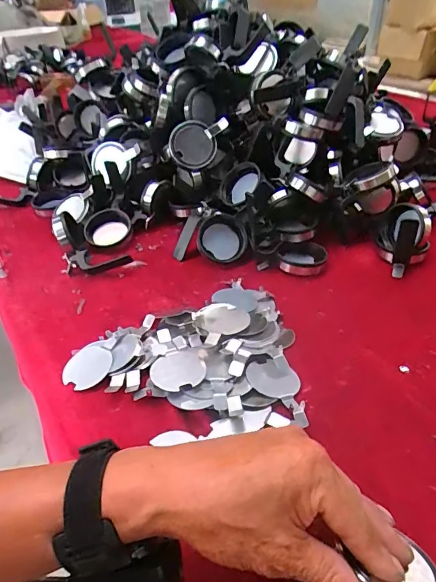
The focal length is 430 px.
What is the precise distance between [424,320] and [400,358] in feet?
0.271

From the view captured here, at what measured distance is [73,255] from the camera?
2.017 feet

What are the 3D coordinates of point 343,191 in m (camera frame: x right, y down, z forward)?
(0.186, -0.146, 0.634)

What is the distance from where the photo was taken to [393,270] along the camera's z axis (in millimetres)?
597

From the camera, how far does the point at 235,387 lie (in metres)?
0.430

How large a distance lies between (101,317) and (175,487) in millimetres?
324

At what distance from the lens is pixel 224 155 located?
683 millimetres

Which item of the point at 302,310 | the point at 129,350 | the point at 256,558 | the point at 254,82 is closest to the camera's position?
the point at 256,558

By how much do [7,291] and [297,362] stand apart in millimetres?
402

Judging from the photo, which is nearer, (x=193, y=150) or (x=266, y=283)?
(x=266, y=283)

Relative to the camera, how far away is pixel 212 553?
235 millimetres

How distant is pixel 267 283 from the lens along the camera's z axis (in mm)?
581

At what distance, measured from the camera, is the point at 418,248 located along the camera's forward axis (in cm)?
60.5

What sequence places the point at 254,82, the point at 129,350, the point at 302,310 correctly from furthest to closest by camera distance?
the point at 254,82 → the point at 302,310 → the point at 129,350

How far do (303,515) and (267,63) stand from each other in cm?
66.4

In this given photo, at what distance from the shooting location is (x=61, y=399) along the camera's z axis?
44.2 cm

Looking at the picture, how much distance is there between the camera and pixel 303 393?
0.435m

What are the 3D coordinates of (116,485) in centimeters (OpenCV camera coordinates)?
(-5.8, 11.0, 24.3)

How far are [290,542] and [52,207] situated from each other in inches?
26.97

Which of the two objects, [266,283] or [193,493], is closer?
[193,493]

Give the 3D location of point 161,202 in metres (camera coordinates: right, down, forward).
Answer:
(-0.092, -0.145, 0.704)

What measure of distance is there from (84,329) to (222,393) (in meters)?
0.197

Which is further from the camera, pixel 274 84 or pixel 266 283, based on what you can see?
pixel 274 84
